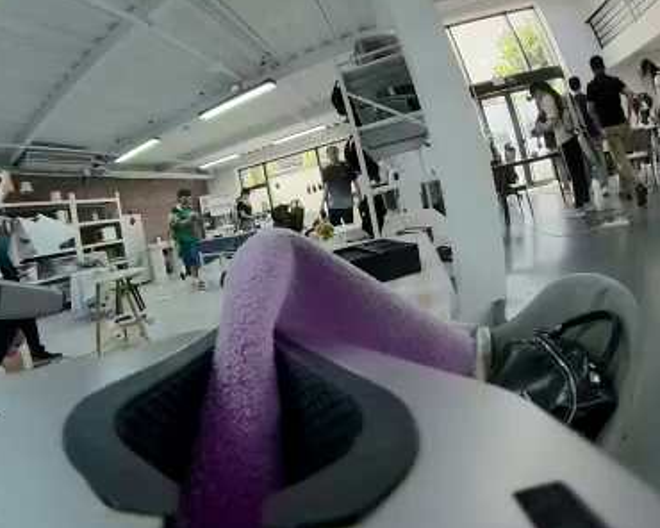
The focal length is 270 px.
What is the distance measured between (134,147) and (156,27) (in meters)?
2.763

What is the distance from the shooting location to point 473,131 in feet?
4.223

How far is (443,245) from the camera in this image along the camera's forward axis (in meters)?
1.768

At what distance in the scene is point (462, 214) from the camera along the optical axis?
146.0 centimetres

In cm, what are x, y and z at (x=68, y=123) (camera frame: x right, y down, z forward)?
(-351.7, -180.1, 222.2)

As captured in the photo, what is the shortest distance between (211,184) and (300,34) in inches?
128.80

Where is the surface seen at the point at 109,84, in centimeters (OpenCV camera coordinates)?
(-240.1, -196.4, 190.7)

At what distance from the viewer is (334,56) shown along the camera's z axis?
2.689 meters

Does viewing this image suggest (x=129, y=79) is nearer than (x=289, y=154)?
Yes

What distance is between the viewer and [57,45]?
104.2 centimetres

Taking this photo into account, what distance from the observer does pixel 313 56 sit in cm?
273.4

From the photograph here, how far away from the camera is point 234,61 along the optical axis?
2443mm

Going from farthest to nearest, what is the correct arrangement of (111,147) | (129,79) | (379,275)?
(111,147) > (129,79) > (379,275)

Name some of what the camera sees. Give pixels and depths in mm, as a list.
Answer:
- purple cloth [252, 339]: 89 mm

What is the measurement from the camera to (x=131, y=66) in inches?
70.67

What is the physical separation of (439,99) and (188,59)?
2594mm

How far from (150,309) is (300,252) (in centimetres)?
386.0

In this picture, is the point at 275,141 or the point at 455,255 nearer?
the point at 455,255
